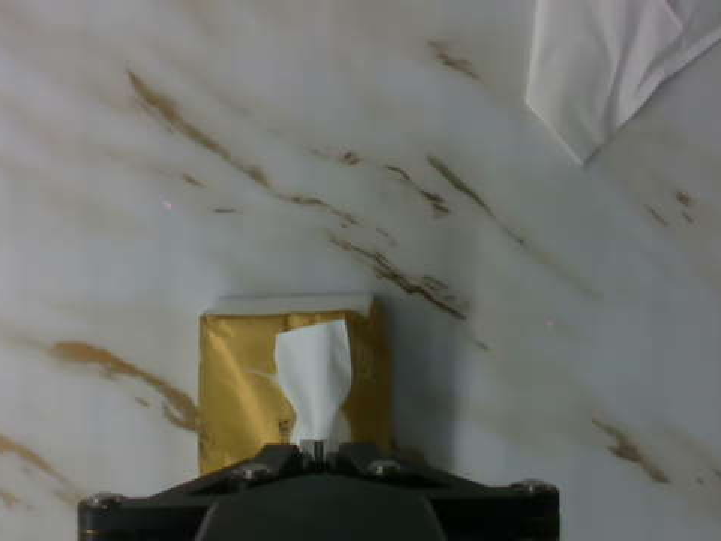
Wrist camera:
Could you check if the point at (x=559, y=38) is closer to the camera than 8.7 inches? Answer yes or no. no
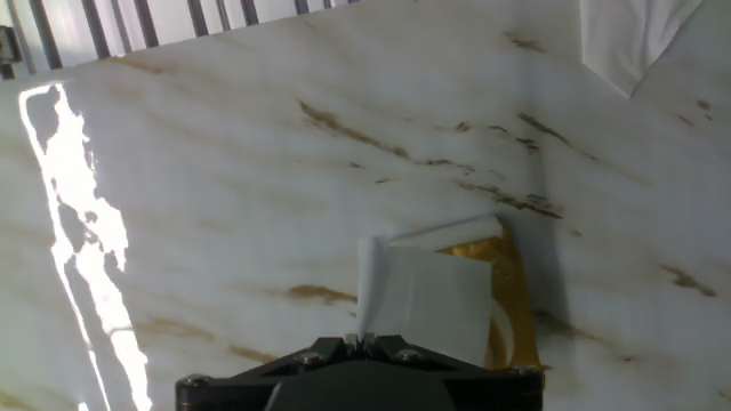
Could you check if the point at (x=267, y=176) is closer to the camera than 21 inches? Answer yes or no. yes
